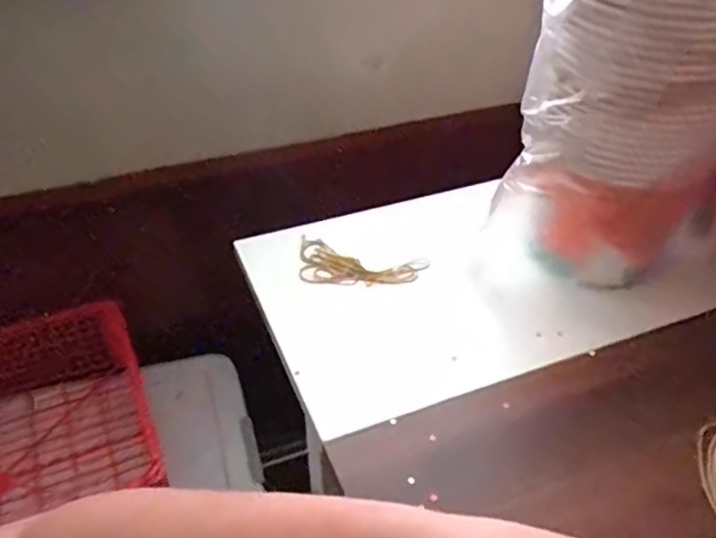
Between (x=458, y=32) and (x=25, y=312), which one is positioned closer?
(x=25, y=312)

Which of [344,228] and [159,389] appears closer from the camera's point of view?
[344,228]

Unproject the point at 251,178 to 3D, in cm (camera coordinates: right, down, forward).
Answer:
(-16.6, -14.1, 98.5)

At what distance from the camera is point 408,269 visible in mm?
677

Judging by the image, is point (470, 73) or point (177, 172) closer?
point (177, 172)

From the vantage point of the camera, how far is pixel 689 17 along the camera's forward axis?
48.3cm

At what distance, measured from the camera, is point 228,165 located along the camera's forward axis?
0.94m

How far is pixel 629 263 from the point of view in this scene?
61.3 centimetres

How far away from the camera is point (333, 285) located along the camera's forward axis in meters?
0.66

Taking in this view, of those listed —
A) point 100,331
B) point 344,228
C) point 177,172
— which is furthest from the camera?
point 100,331

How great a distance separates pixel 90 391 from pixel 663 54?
3.151ft

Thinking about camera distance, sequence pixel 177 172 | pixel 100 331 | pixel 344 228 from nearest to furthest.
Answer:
1. pixel 344 228
2. pixel 177 172
3. pixel 100 331

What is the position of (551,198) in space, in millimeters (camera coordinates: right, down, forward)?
(177, -65, 580)

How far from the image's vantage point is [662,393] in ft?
1.73

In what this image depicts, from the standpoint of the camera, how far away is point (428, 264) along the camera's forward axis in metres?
0.69

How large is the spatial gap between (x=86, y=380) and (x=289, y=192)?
0.46m

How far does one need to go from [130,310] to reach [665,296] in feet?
2.50

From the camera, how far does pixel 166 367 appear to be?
110.7 centimetres

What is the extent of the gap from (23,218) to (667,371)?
2.300 feet

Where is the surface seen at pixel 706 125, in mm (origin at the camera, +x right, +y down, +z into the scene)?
(283, -117, 515)

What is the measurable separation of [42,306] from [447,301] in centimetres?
60.6

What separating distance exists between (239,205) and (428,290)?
1.461 feet

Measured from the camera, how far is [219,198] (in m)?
0.95
